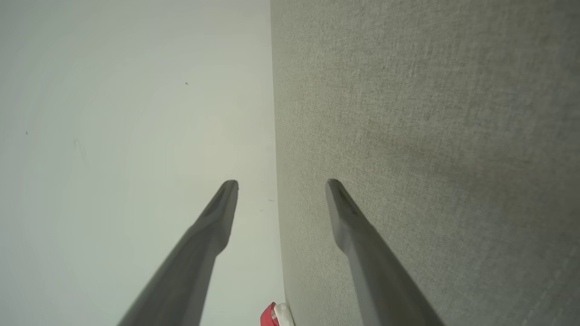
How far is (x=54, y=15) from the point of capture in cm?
41.0

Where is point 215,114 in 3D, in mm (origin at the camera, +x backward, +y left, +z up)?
(-535, 181, 159)

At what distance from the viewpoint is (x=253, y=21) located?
49.7cm

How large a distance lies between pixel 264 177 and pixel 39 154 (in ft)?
1.735

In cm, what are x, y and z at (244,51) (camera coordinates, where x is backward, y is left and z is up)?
(-51.6, 10.8, 30.1)

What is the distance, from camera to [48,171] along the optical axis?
492 mm

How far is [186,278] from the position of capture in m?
0.066

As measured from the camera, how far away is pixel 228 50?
509 millimetres

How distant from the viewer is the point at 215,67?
516mm

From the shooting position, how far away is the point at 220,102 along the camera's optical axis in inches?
20.96

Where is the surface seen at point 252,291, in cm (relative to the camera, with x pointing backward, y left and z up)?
(-74.6, 12.8, -37.1)

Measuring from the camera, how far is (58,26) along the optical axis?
1.355ft

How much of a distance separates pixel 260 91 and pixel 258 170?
202 millimetres

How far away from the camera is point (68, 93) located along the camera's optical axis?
1.488ft
